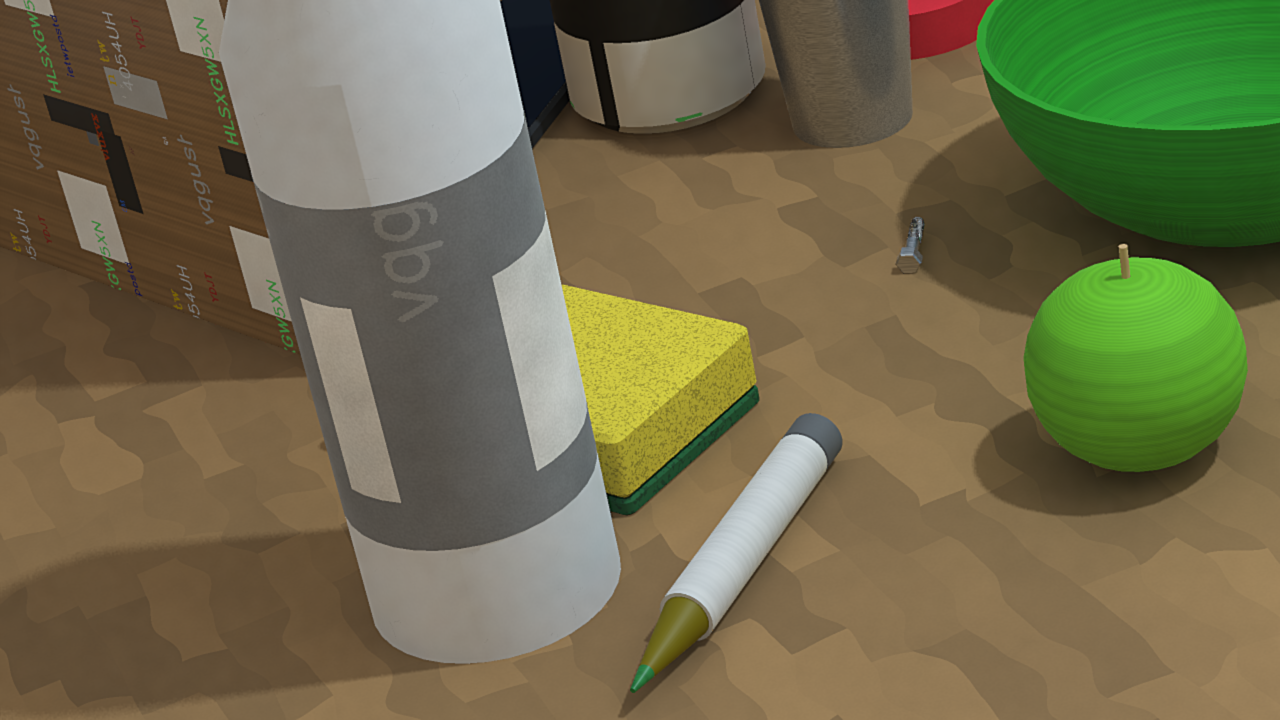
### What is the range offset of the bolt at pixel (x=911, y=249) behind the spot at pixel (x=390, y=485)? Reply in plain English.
Looks like 17.5 centimeters.

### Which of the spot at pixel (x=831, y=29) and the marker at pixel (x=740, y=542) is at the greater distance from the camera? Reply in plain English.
The spot at pixel (x=831, y=29) is further.

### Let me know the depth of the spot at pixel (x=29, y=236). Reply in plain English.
About 108.9 centimeters.

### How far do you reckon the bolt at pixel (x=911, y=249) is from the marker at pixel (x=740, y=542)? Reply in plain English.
Somewhere around 18.2 centimeters.

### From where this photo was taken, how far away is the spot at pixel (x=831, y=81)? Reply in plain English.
Looks like 104.3 centimeters.

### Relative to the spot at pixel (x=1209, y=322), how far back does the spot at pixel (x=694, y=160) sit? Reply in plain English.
Around 25.6 centimeters deeper.

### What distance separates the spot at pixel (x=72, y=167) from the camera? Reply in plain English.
Around 104.0 centimeters.

